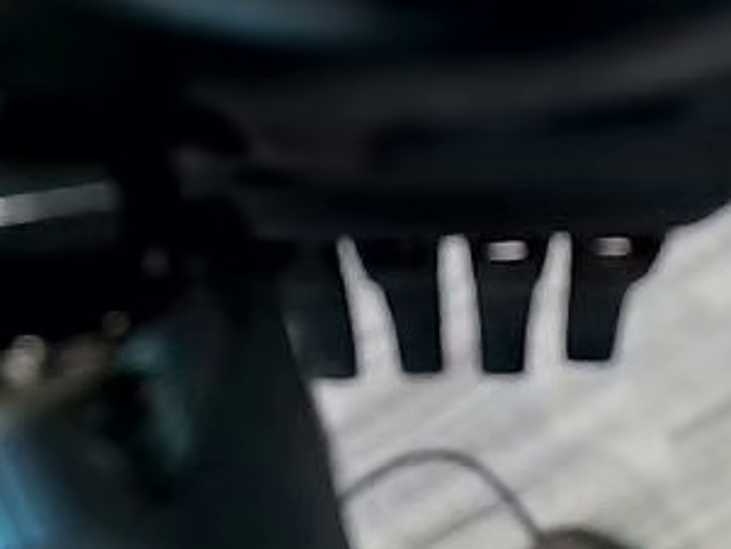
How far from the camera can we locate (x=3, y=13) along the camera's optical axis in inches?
2.21

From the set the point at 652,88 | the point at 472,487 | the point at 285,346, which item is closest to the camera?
the point at 652,88

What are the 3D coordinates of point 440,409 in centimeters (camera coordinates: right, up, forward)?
(6.7, -12.1, 64.8)

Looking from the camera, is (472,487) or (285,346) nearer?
(285,346)

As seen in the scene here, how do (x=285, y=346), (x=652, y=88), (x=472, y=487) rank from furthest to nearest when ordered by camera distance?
(x=472, y=487), (x=285, y=346), (x=652, y=88)

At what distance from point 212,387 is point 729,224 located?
2.099 ft

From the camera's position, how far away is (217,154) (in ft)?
0.208

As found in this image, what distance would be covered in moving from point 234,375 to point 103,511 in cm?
1.5

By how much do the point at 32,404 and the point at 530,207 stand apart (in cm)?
4.3

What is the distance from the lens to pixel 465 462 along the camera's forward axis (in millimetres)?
631

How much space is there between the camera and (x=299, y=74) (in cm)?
5.6

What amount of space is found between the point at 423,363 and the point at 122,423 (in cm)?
9.4

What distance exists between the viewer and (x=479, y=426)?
634 mm

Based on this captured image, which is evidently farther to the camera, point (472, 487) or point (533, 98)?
point (472, 487)

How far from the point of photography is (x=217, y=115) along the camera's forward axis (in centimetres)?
6.0

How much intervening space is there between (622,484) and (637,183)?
23.15 inches

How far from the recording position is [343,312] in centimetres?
13.5

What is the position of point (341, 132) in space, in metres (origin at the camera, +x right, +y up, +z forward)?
(-0.002, 0.011, 0.060)

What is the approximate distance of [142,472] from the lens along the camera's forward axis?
58 millimetres

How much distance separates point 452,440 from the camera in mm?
638

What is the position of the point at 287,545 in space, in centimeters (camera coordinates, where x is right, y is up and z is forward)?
(-0.7, -2.6, 6.9)

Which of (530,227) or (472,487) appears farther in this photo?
(472,487)

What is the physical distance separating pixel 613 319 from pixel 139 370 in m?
0.094
